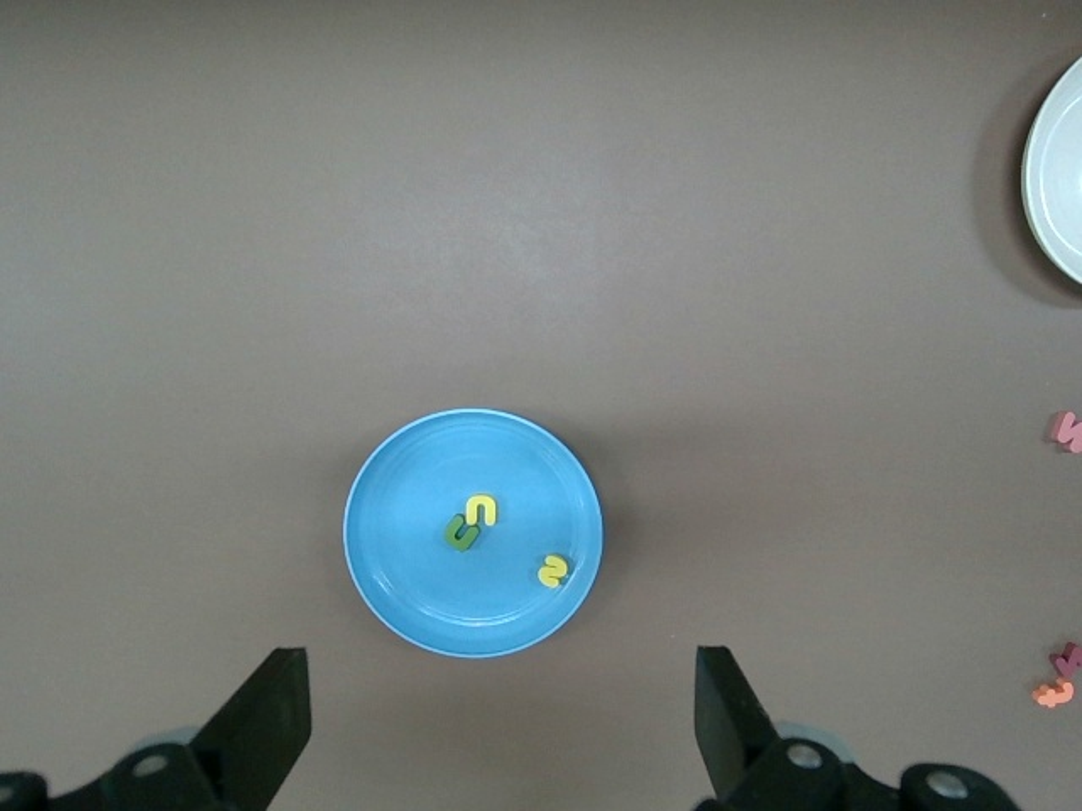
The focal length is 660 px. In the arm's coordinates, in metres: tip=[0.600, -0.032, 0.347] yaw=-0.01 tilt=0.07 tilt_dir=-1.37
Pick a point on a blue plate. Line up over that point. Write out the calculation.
Blue plate: at (420, 578)
Going straight down, the gripper lands at: (525, 425)
Error right in the picture ≈ -0.089 m
Error up in the picture ≈ -0.125 m
Picture right, in the arm's axes = (cos(yaw), sin(yaw)) = (cos(-0.01), sin(-0.01)) = (1.000, -0.010)
Picture up, in the arm's axes = (-sin(yaw), cos(yaw)) = (0.010, 1.000)
Move = error right × picture right + error up × picture up = -0.089 × (1.000, -0.010) + (-0.125) × (0.010, 1.000) = (-0.090, -0.124) m
Goal = tip + move = (0.600, -0.032) + (-0.090, -0.124) = (0.510, -0.156) m
Length of the move = √((-0.090)² + (-0.124)²) = 0.153 m
Already lined up (within 0.02 m)? 0.153 ≥ 0.02, so no
